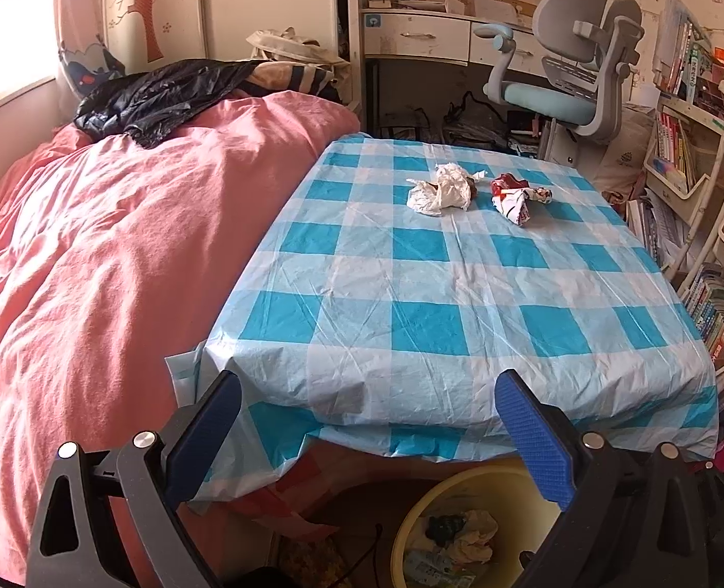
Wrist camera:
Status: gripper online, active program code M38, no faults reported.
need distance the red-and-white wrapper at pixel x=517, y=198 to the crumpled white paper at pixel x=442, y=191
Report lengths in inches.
3.7
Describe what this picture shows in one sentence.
A gripper reaches toward a covered table with crumpled wrappers on it, in a cluttered bedroom with a bed, a desk chair, bookshelves and a waste bin.
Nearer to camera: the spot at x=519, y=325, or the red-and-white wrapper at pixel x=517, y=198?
spot at x=519, y=325
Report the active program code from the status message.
The active program code is M38.
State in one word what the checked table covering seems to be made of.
Plastic
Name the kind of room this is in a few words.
A cluttered bedroom
